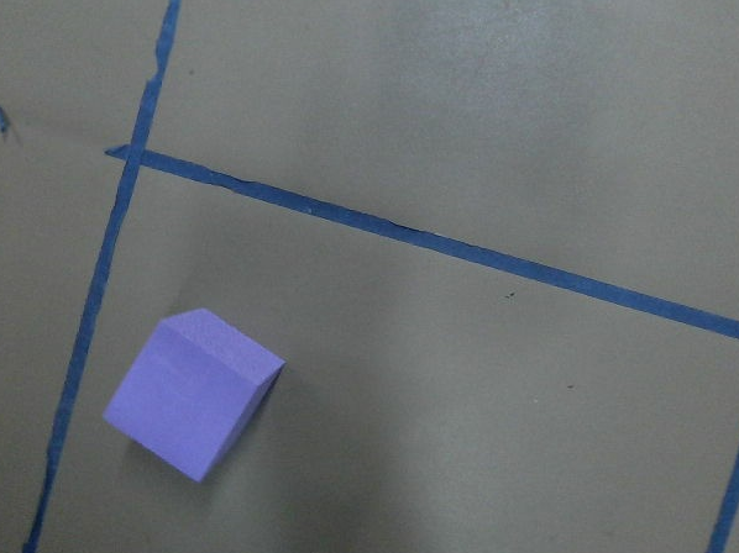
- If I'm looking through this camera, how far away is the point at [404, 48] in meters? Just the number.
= 0.336
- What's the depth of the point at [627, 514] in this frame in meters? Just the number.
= 0.337
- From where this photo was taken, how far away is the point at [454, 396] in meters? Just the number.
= 0.341
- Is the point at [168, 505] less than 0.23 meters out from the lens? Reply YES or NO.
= NO
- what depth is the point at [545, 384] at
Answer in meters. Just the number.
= 0.337
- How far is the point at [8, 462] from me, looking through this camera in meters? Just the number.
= 0.362
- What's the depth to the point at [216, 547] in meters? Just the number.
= 0.354
